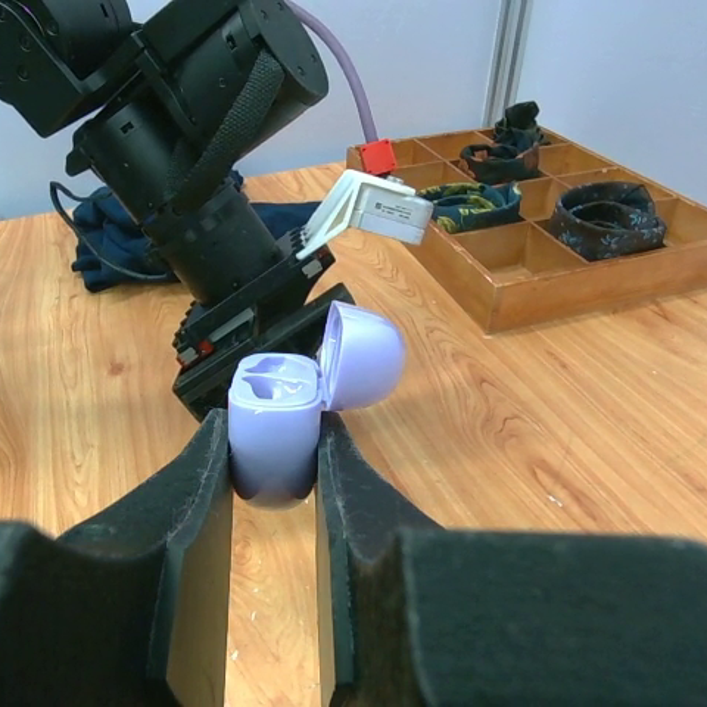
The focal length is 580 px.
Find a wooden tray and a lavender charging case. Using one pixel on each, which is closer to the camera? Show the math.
Wooden tray: at (541, 290), depth ~ 46.5 cm
Lavender charging case: at (280, 391), depth ~ 12.6 cm
Depths: 12.6 < 46.5
Answer: lavender charging case
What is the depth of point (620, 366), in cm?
44.1
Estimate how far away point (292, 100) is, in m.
0.253
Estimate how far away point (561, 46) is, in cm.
73.2
